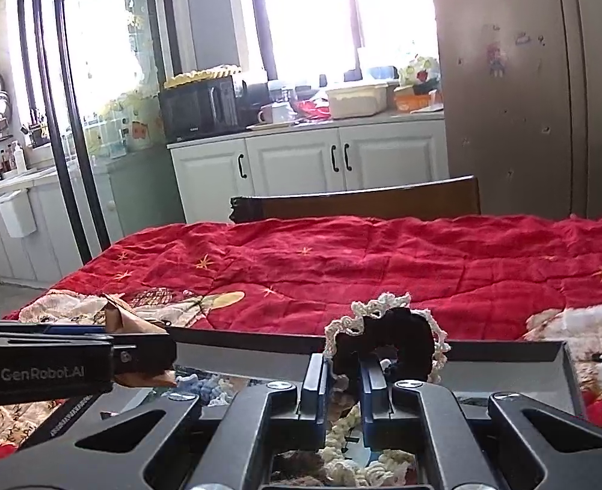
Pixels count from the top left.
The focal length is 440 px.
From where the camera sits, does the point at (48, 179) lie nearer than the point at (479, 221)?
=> nope
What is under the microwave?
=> The kitchen counter
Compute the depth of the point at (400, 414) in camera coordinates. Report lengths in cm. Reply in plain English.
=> Looking through the camera, the point at (400, 414) is about 8.7 cm away.
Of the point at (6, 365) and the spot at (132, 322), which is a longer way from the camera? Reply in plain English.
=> Between the point at (6, 365) and the spot at (132, 322), the one lying at greater depth is the spot at (132, 322).
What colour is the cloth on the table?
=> Red
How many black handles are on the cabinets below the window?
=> Three
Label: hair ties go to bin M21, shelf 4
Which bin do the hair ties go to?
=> The hair ties go to bin M21.
